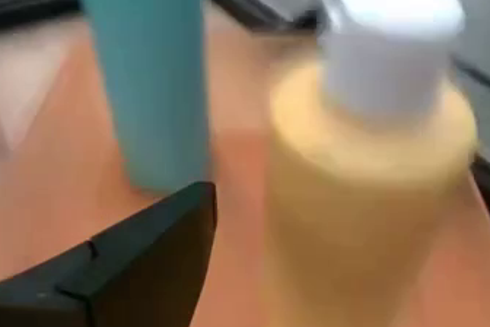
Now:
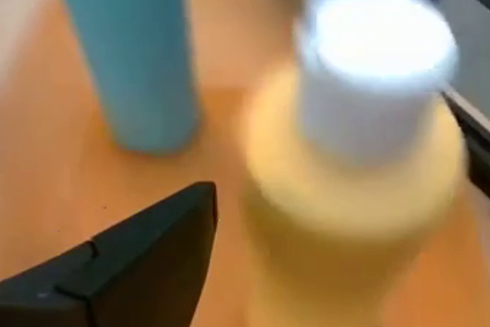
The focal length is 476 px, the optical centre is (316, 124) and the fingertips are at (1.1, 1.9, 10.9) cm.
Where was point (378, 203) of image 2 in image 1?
[403, 153]
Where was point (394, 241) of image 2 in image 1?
[420, 189]
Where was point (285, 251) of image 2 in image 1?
[308, 231]
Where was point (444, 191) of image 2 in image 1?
[457, 153]
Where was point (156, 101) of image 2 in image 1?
[174, 136]
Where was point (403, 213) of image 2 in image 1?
[423, 167]
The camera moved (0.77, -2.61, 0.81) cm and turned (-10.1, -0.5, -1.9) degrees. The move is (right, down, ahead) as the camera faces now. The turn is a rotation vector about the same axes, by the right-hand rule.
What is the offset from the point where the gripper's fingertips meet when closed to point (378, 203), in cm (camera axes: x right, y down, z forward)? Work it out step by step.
Match in image 1: (403, 153)
Lens distortion: small
Without the rotation = (403, 153) rotated by (10.1, 0.5, 1.9) degrees = (408, 72)
Shift in y = 72 - 203 = -131 px
Pixels from centre = 72 - 124 = -52 px
Depth = (focal length × move down - pixels from centre × move ahead) / shift = (476 × (-2.61) - (-52) × 0.81) / (-131) = (-1242.36 - (-42.12)) / (-131) = -1200.24 / (-131) = 9.2 cm
Right of the camera = (x - centre x) × depth / focal length = (378 - 316) × 9.2 / 476 = 1.2 cm
Down from the camera = (y - centre y) × depth / focal length = (203 - 124) × 9.2 / 476 = 1.5 cm
From the fingertips = (right, down, depth) - fingertips = (1.2, 1.5, 9.2) - (1.1, 1.9, 10.9) = (0.1, -0.4, -1.7) cm
Between the fingers? yes
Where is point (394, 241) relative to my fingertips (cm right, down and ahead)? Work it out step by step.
Match in image 1: (420, 189)
Lens distortion: small
Without the rotation = (420, 189) rotated by (10.1, 0.5, 1.9) degrees = (423, 108)
Shift in y = 108 - 241 = -133 px
Pixels from centre = 108 - 124 = -16 px
Depth = (focal length × move down - pixels from centre × move ahead) / shift = (476 × (-2.61) - (-16) × 0.81) / (-133) = (-1242.36 - (-12.96)) / (-133) = -1229.4 / (-133) = 9.2 cm
Right of the camera = (x - centre x) × depth / focal length = (394 - 316) × 9.2 / 476 = 1.5 cm
Down from the camera = (y - centre y) × depth / focal length = (241 - 124) × 9.2 / 476 = 2.3 cm
From the fingertips = (right, down, depth) - fingertips = (1.5, 2.3, 9.2) - (1.1, 1.9, 10.9) = (0.4, 0.4, -1.7) cm
Between the fingers? yes
